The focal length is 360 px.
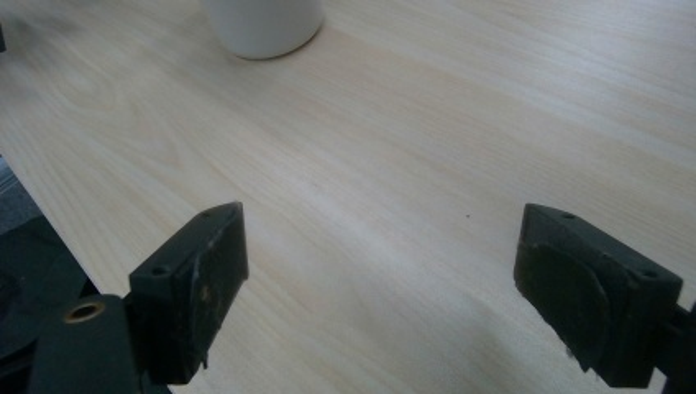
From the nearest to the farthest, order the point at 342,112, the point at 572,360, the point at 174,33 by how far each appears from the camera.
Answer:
the point at 572,360, the point at 342,112, the point at 174,33

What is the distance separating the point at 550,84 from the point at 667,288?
14.4 centimetres

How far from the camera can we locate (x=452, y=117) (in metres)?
0.175

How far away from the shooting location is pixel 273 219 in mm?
160

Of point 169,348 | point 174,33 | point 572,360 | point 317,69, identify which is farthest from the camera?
point 174,33

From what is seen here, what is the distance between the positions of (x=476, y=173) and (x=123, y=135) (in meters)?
0.193

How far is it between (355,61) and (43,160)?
0.189 metres

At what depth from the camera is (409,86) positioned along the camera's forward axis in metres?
0.191

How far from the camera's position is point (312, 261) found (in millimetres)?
146

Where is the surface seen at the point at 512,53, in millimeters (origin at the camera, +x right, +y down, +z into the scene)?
(90, -78, 192)

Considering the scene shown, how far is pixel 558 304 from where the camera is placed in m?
0.080

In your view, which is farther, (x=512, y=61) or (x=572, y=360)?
(x=512, y=61)

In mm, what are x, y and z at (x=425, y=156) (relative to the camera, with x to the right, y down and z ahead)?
(36, -18, 165)

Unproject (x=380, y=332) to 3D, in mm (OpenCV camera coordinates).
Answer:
(12, 49, 128)

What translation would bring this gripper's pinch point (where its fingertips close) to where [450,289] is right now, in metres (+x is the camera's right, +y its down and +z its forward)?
(0.029, 0.028, 0.020)

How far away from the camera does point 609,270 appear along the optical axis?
0.067m

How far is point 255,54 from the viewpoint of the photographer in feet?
0.711

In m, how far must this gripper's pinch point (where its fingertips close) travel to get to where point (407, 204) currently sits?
0.045

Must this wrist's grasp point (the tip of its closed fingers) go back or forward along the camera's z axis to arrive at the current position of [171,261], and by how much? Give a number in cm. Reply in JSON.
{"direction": "back", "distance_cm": 4.5}

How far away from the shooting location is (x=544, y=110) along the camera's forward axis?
169 millimetres

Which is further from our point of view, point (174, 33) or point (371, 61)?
point (174, 33)

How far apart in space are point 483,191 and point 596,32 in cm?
12.3

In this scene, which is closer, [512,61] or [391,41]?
[512,61]

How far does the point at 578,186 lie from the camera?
0.146 metres

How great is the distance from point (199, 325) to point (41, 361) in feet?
0.078

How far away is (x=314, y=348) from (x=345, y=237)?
4.5 centimetres

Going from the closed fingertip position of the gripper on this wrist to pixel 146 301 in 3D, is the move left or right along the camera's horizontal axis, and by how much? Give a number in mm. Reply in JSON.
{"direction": "left", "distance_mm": 45}
